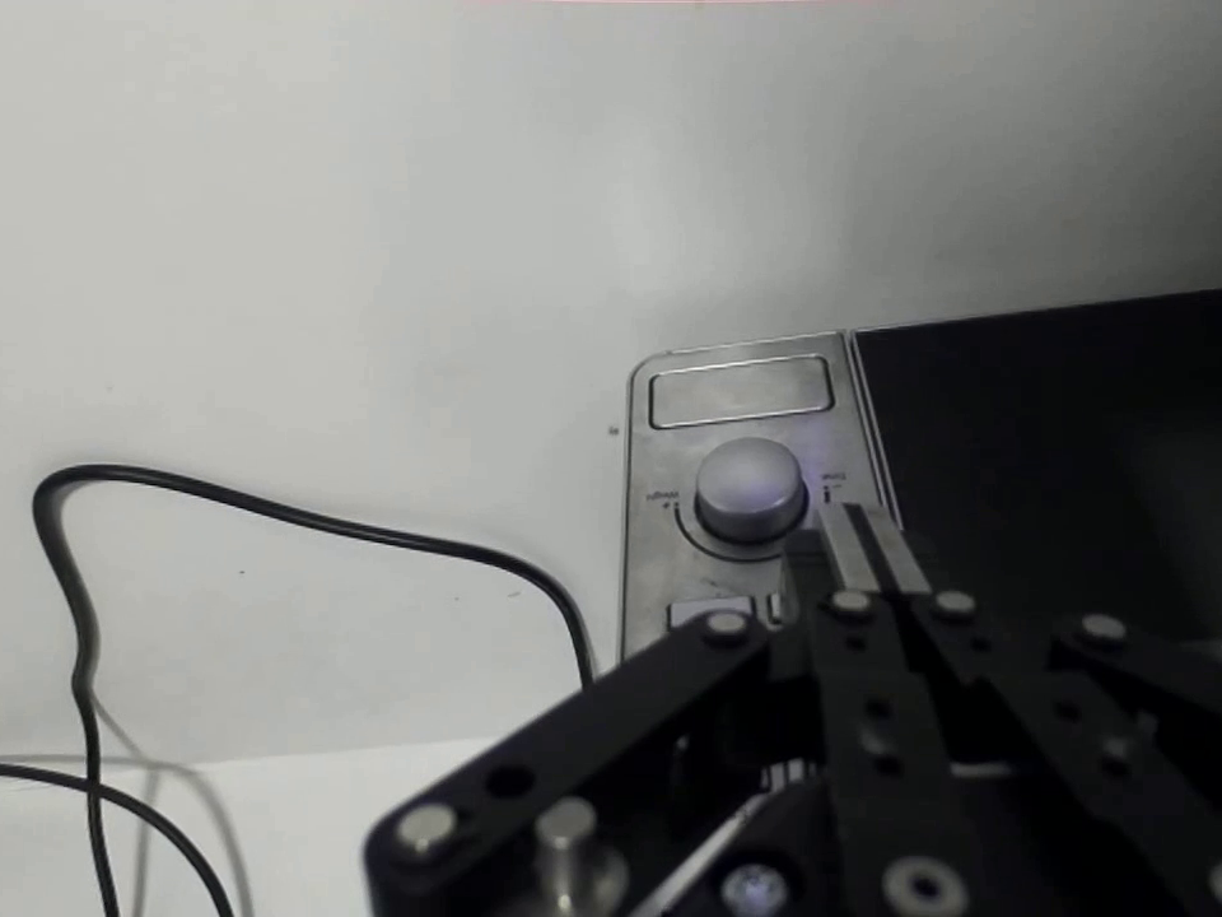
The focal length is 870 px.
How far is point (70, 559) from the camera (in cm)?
41.0
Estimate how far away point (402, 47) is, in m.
0.246
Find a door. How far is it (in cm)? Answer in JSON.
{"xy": [1152, 470], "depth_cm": 24.6}
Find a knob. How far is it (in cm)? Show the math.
Pixel: (751, 487)
Edges: (695, 491), (807, 491)
Apparent size = 807 − 695 = 112 px
Actual size ≈ 3.2 cm
Distance from the camera = focal length × actual size ÷ apparent size = 870 × 3.2 ÷ 112 = 24.9 cm
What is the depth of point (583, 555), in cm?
41.5
